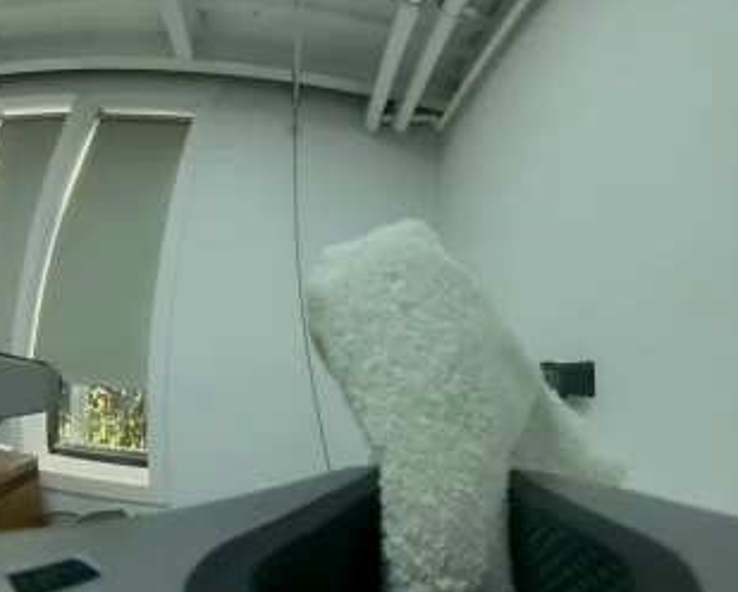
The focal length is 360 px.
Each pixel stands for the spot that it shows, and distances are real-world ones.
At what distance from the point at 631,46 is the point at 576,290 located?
0.764 m

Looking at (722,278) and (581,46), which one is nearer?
(722,278)

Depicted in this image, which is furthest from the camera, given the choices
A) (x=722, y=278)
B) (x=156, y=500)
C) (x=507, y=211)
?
(x=156, y=500)

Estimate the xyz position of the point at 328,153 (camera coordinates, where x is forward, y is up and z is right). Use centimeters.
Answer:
(221.0, 89.4, -27.6)

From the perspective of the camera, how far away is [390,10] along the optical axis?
1.717 meters

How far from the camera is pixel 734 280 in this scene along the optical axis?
48.7 cm

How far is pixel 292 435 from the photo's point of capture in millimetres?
1901

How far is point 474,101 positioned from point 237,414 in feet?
7.062

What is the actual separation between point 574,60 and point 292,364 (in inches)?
75.31

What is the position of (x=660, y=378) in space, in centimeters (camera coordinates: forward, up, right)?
(65.9, -20.5, 66.9)

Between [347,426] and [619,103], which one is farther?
[347,426]

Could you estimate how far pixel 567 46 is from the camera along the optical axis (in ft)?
3.319

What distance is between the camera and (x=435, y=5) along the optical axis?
1.323 meters

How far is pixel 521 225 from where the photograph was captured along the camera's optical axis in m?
1.300

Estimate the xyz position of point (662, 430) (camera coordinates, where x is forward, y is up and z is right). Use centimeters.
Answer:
(63.4, -32.9, 66.4)

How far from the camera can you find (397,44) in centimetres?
153.7

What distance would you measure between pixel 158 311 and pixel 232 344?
44.8 cm

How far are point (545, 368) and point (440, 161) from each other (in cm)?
176.1

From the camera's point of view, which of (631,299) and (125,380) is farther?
(125,380)

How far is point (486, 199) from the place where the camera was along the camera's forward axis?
5.295 feet

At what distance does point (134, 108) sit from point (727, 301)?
3023 millimetres

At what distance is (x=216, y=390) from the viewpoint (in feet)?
6.211

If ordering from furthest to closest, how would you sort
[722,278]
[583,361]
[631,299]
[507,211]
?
[507,211], [583,361], [631,299], [722,278]
